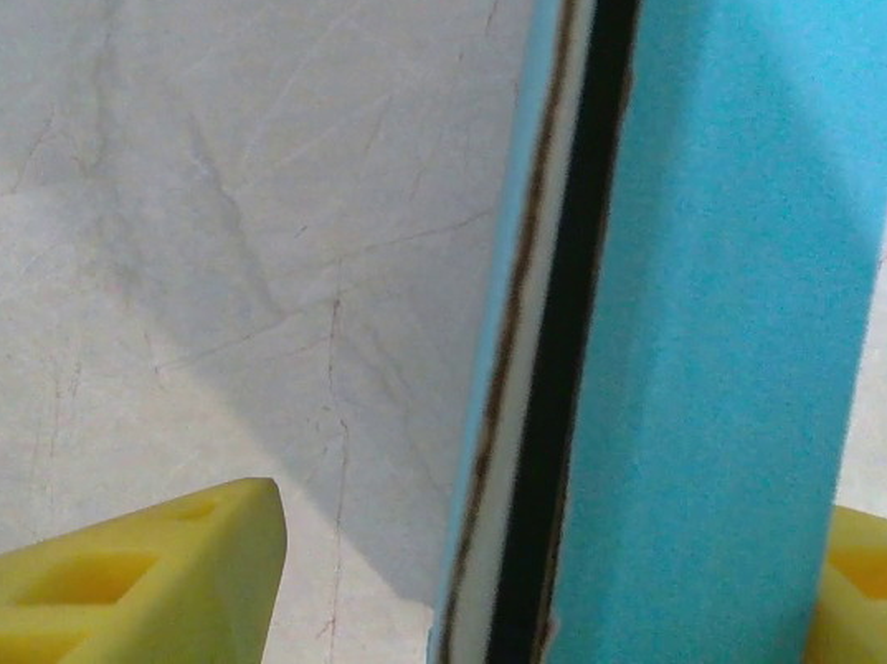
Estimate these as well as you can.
EE-frame delta to the box at pixel (x=757, y=235): Right: 0.022 meters, then up: 0.051 meters, then back: 0.018 meters
